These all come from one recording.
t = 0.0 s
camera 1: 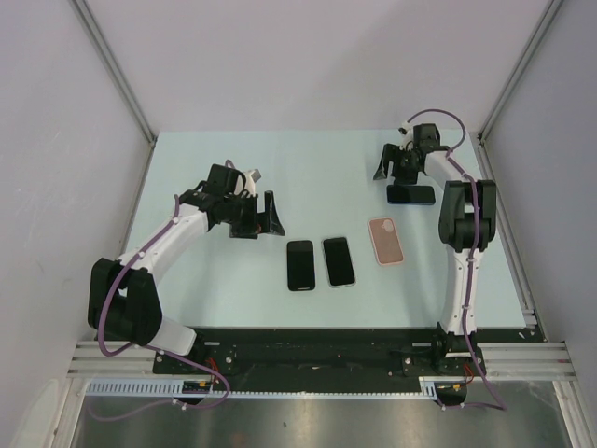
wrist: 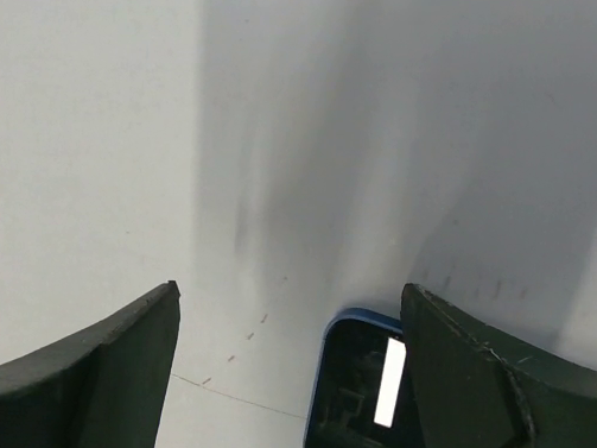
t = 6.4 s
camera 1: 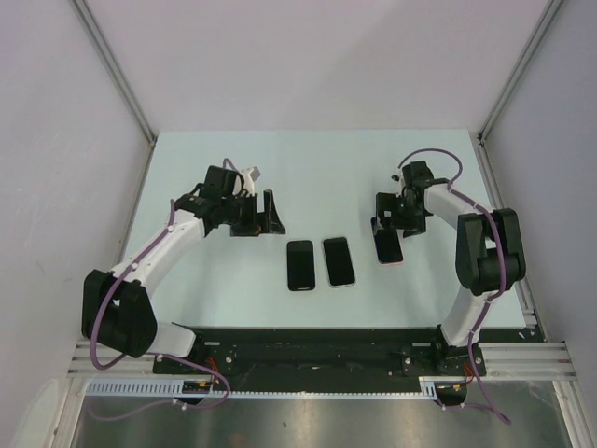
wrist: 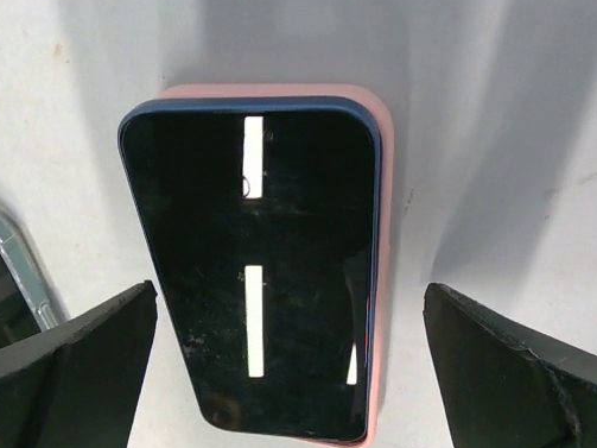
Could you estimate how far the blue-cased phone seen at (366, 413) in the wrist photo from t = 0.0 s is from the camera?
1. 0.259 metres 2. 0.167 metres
2.
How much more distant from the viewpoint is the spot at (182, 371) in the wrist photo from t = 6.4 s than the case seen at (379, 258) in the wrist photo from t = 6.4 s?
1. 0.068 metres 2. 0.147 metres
1.
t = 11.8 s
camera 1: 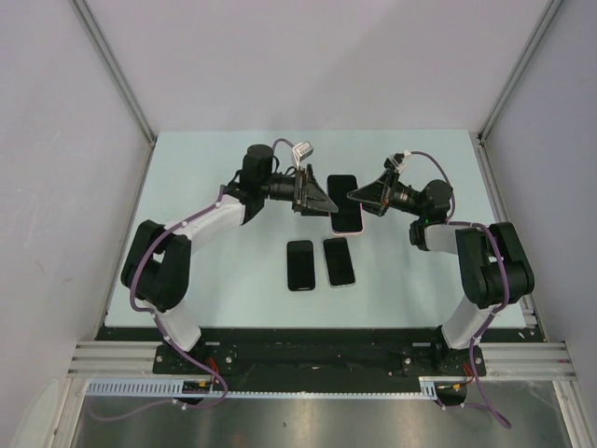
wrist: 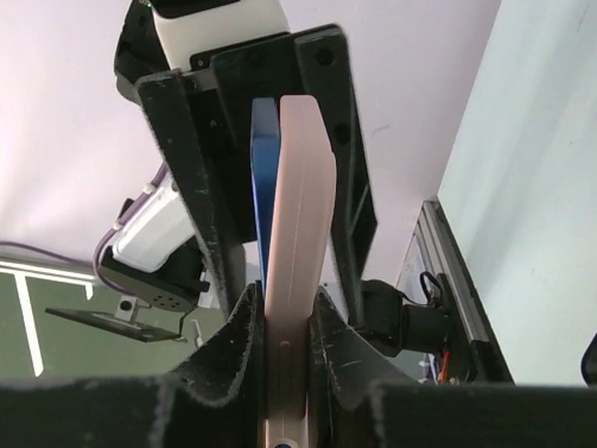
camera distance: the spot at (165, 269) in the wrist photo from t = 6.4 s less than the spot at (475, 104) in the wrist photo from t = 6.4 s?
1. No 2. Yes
1.
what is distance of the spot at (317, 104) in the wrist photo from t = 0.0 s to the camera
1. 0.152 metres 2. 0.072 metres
1.
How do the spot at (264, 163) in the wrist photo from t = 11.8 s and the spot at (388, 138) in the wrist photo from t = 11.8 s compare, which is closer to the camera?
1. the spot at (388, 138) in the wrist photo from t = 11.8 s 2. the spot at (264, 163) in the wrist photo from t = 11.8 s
2.
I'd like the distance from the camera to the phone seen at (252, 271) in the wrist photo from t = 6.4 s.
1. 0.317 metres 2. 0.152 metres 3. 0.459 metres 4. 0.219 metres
2.
